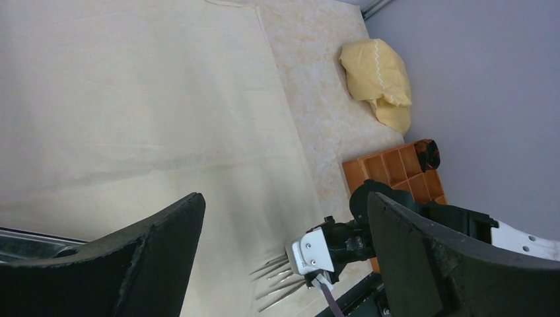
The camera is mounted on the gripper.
> Would moving the gripper 0.13 meters in its pointing direction leave it still before the cream cloth sheet located at 146,119?
Yep.
> Where's the cream cloth sheet located at 146,119 relative to the claw, left or right?
left
